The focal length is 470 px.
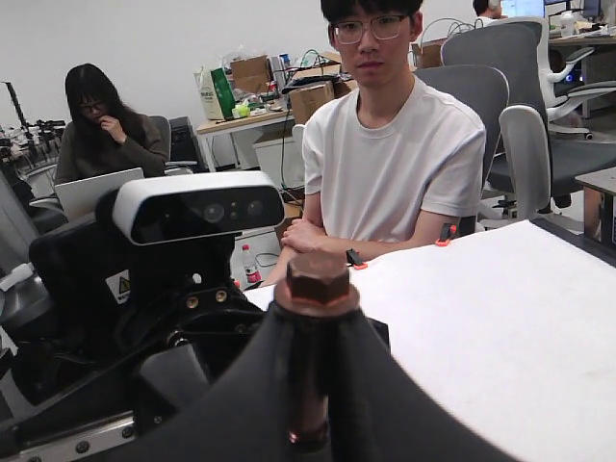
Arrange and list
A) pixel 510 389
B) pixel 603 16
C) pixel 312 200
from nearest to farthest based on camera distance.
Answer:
pixel 510 389 → pixel 312 200 → pixel 603 16

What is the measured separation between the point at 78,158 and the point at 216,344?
2222mm

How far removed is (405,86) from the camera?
81.0 centimetres

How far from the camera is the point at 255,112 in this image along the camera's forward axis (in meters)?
2.987

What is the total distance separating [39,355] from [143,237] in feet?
0.349

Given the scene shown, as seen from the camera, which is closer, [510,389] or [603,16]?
[510,389]

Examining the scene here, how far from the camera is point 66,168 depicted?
213.5cm

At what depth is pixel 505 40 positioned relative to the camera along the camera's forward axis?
1.915 m

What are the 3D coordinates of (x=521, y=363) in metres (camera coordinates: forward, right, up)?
(0.426, 0.186, -0.137)

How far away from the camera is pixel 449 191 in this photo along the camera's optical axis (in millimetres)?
781

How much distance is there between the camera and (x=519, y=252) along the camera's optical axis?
0.611 metres

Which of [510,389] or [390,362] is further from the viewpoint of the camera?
[510,389]

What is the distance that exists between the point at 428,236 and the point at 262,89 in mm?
3095

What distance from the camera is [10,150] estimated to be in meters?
3.543

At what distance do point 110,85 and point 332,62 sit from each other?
1.185 meters

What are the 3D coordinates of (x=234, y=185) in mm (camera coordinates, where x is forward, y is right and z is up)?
(203, -34, 11)

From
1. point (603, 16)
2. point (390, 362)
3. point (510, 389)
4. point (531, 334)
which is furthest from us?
point (603, 16)

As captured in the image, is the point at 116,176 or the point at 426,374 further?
the point at 116,176

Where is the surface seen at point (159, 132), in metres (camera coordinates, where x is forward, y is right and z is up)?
(2.254, -0.737, 0.374)

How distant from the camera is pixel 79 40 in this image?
11.874ft

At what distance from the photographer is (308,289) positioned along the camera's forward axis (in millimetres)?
96

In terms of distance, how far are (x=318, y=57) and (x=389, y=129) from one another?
214.0 centimetres

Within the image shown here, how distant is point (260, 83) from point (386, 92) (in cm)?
300.2
